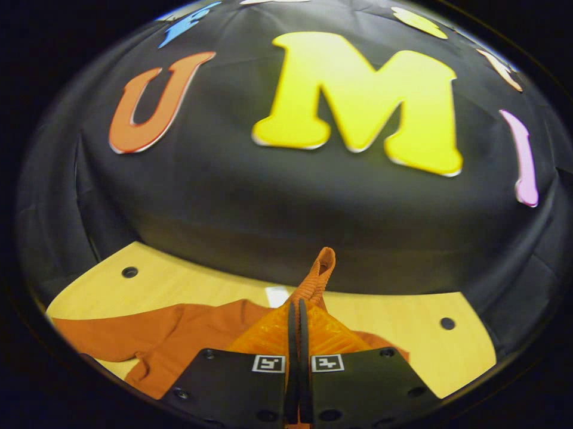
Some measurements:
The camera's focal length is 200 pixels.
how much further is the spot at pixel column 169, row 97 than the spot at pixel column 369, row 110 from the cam 3.7 centimeters.
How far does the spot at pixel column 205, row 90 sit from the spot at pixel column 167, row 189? 24.6 centimeters.
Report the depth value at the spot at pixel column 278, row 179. 30.4 centimeters.
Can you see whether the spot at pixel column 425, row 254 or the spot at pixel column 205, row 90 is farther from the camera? The spot at pixel column 425, row 254.
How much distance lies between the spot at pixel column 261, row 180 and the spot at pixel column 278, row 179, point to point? 3.0 centimeters.
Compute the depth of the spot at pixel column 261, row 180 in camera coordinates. 31.0 centimeters.
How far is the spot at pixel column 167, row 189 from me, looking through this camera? 35.1 centimeters.
